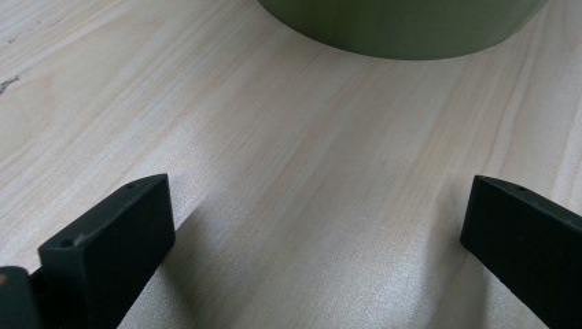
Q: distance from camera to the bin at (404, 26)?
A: ~4.5 in
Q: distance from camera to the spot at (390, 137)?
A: ~4.5 in
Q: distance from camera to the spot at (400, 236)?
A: ~3.8 in
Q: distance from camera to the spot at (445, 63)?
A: ~5.2 in
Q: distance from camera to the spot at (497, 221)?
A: ~2.9 in
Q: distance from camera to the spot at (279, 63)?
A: ~5.1 in
